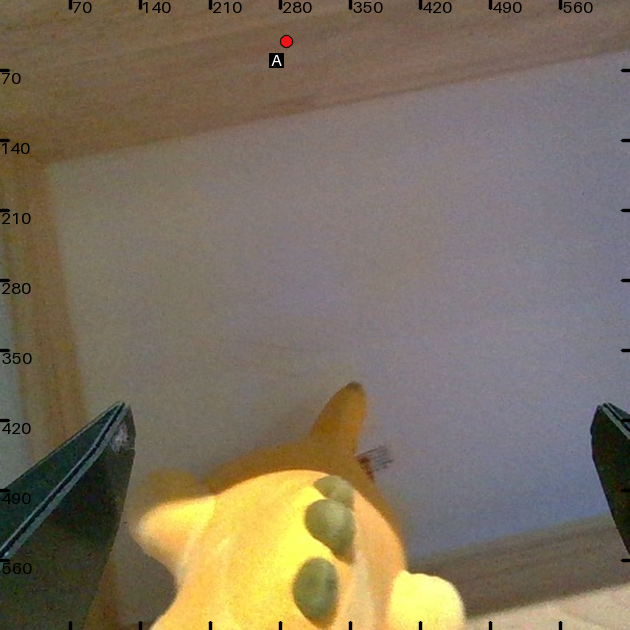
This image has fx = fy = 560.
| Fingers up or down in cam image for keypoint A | up |
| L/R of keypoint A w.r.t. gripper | left |
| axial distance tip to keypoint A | 28.8cm |
